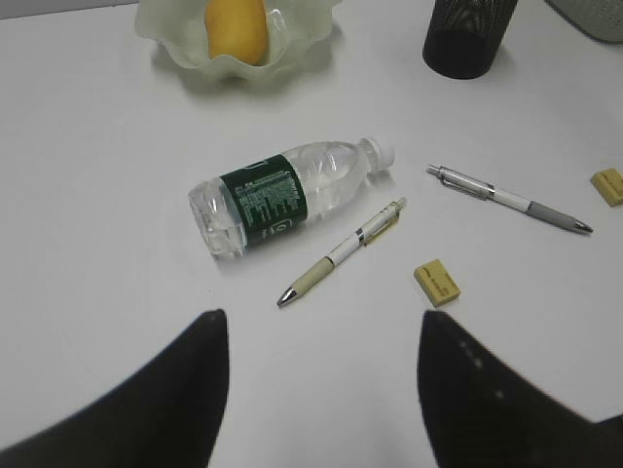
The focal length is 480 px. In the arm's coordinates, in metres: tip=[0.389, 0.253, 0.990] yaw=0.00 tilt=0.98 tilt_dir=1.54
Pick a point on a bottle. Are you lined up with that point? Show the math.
Bottle: pixel (278, 196)
Spot straight below the gripper: below the image
Gap right in the image ≈ -0.022 m
Gap up in the image ≈ 0.182 m
Image right, in the arm's axes = (cos(yaw), sin(yaw)) = (cos(0.00), sin(0.00)) = (1.000, 0.000)
Image up, in the arm's axes = (-sin(yaw), cos(yaw)) = (0.000, 1.000)
Move = gap right × image right + gap up × image up = -0.022 × (1.000, 0.000) + 0.182 × (0.000, 1.000) = (-0.022, 0.182) m
New position = tip + move = (0.389, 0.253) + (-0.022, 0.182) = (0.367, 0.435) m
Length of the move = √((-0.022)² + 0.182²) = 0.183 m
Lined up (within 0.02 m)? 0.183 ≥ 0.02, so no
